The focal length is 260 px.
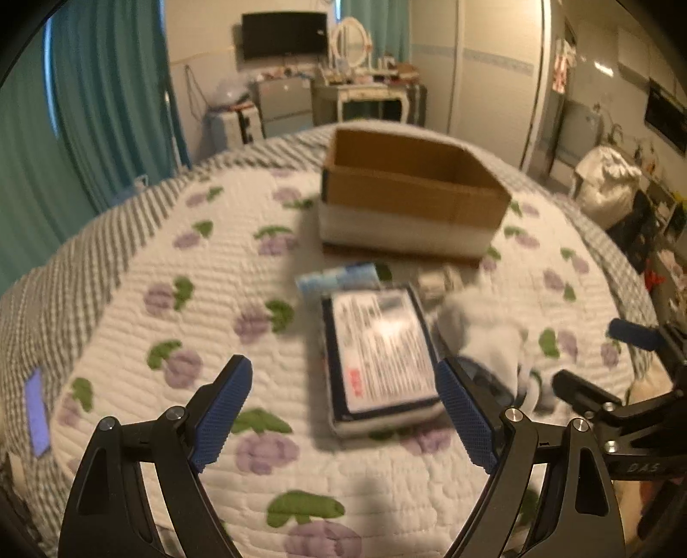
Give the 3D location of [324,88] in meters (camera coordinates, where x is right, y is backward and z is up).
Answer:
(-0.121, -1.652, 1.574)

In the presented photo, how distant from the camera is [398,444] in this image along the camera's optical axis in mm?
166

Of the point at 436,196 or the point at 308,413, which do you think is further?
the point at 436,196

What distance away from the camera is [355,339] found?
0.190m

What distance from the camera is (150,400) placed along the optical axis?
0.639 feet

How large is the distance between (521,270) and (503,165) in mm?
390

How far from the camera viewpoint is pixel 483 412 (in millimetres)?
70

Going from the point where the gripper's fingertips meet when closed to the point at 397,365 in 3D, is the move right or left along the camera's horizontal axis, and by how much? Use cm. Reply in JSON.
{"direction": "right", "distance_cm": 4.0}

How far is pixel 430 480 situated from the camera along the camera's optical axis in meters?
0.131

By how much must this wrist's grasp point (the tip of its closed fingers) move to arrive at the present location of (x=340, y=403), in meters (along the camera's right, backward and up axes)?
(0.000, -0.031, -0.040)

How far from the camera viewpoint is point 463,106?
182.9 centimetres

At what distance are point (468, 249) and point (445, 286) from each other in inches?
2.72

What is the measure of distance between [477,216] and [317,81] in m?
2.176

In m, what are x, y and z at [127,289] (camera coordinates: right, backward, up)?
(-0.280, -0.267, -0.001)

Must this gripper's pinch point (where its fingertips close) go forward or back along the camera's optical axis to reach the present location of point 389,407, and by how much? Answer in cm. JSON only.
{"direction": "forward", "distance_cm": 2.5}

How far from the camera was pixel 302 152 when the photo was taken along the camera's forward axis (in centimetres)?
51.6

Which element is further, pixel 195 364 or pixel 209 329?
pixel 209 329

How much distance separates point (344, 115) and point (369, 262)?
213.9cm

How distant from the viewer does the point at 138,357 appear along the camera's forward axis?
0.218m

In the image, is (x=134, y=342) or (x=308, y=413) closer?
(x=308, y=413)

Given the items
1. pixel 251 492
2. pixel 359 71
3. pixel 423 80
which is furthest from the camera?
pixel 423 80

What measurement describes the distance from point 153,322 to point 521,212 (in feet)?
1.975

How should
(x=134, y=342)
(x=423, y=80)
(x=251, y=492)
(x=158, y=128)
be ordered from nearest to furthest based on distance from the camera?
1. (x=251, y=492)
2. (x=134, y=342)
3. (x=158, y=128)
4. (x=423, y=80)

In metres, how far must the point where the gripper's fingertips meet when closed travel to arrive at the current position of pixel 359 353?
0.054

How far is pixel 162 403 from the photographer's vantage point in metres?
0.199

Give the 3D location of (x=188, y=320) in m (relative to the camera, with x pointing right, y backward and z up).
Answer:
(-0.169, -0.259, -0.036)

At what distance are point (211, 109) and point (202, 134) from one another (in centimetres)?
23.0
